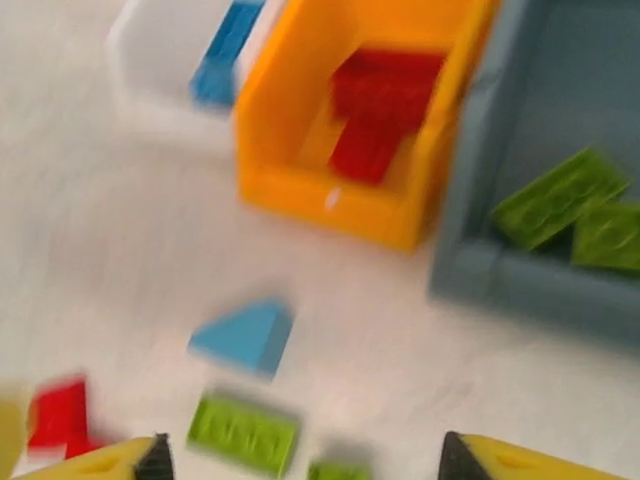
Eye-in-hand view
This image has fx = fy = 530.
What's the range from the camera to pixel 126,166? 42 cm
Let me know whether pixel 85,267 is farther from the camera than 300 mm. yes
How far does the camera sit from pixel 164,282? 37 cm
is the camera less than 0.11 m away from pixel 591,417 no
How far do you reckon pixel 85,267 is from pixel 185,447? 16 cm
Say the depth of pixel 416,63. 33 cm
